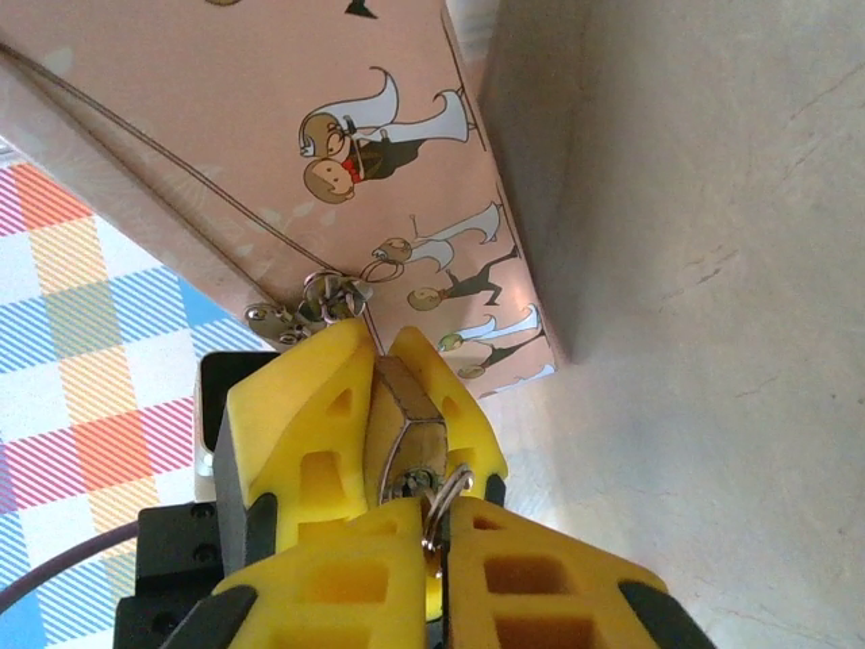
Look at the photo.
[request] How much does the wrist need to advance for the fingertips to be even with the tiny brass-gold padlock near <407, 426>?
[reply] About 0.009 meters
